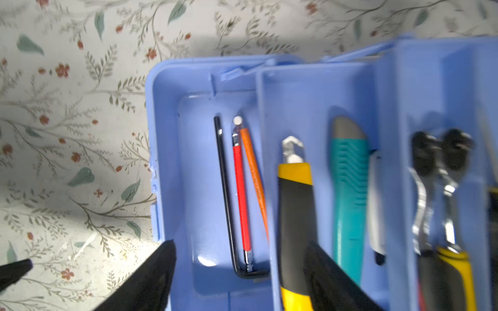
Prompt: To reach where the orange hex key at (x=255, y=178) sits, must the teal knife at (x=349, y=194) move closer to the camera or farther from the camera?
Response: farther

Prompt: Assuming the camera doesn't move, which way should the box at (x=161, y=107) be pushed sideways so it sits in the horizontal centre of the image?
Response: right

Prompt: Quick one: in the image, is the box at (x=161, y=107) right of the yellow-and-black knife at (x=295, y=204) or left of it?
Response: left

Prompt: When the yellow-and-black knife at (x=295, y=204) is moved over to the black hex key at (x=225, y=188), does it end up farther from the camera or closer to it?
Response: farther

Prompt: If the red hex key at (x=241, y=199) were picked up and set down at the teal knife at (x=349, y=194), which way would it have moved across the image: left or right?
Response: right

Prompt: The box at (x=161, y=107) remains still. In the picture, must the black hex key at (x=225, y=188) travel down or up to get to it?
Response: up

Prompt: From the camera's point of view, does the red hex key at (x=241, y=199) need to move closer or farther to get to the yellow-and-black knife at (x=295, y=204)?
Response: closer

